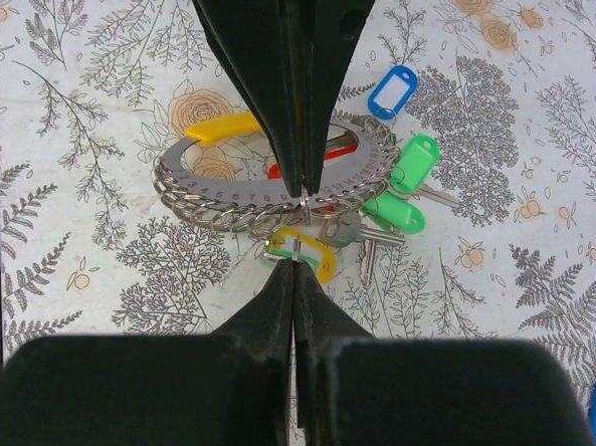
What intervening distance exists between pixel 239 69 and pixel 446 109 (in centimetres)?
20.8

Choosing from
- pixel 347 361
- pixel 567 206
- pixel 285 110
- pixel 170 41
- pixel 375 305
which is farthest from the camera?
pixel 567 206

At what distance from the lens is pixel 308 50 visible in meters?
0.112

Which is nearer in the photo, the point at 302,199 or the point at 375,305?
the point at 302,199

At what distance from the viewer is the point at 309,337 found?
3.12 inches

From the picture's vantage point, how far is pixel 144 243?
0.216m

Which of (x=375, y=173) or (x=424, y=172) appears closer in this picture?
(x=375, y=173)

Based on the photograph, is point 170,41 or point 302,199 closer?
point 302,199

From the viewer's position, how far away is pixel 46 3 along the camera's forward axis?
24.3cm

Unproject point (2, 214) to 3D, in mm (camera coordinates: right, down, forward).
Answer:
(-158, -5, 207)

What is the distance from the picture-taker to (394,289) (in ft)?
0.771

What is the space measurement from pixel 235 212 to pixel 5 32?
0.195 metres

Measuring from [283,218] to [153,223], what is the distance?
8.6cm

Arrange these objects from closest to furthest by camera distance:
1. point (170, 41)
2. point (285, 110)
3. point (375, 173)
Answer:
point (285, 110) → point (375, 173) → point (170, 41)

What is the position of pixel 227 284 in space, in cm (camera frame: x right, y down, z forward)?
(-3.9, 3.4, 21.9)

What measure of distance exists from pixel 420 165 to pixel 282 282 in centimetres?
16.9

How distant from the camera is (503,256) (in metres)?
0.254

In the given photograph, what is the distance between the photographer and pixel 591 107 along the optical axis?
0.301 metres

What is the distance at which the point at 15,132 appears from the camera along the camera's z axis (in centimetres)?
21.9

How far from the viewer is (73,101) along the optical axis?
23.0 cm

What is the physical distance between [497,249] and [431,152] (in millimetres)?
76

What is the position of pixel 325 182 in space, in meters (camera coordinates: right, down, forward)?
(0.013, -0.020, 0.194)

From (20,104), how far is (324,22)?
0.206 metres
